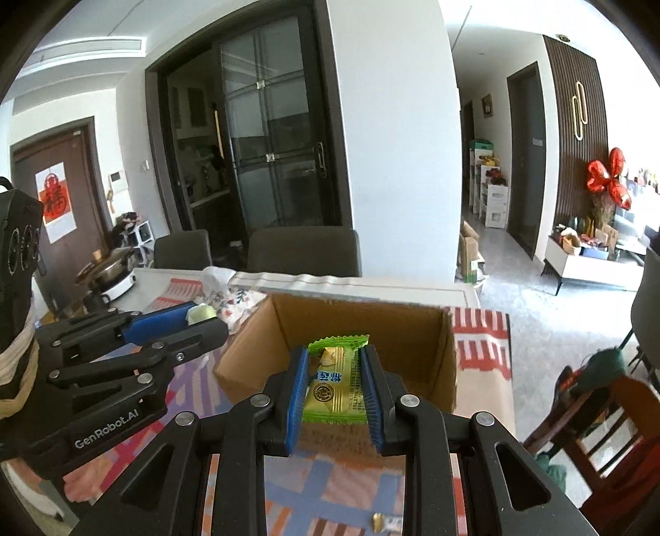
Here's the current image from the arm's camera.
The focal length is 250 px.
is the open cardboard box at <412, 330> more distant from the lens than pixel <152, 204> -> no
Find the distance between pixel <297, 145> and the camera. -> I'd estimate 52.0 inches.
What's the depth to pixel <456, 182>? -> It's 43.6 inches away.
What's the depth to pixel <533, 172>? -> It's 75.3 inches away.
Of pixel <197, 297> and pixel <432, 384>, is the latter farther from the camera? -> no
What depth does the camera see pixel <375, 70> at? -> Close to 35.6 inches.
